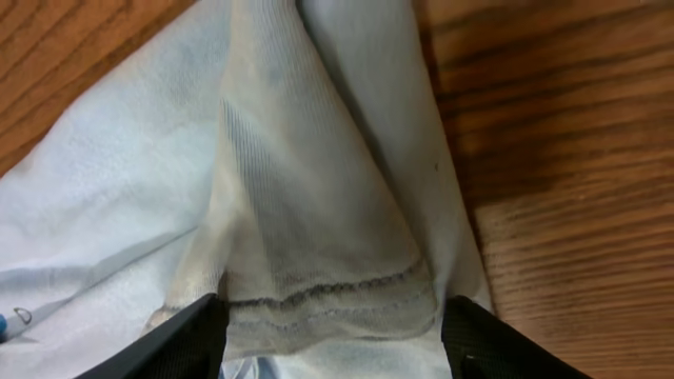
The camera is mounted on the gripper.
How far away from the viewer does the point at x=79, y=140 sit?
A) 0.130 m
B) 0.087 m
A)
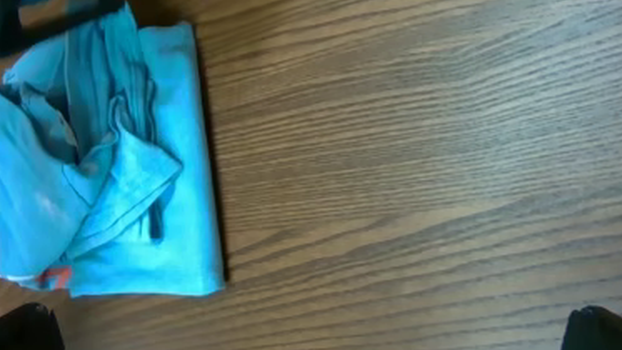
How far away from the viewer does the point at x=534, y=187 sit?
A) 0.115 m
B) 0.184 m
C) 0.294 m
C)
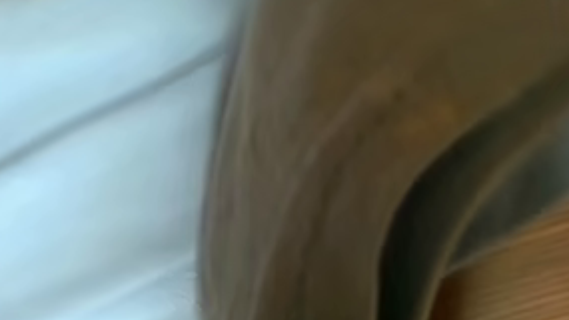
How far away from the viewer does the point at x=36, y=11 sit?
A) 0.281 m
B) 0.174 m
B)
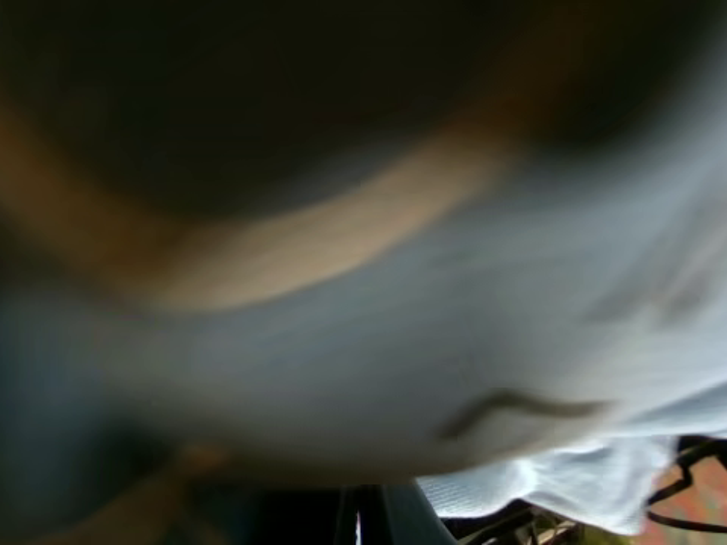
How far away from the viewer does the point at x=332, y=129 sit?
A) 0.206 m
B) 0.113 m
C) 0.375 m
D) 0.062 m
D)
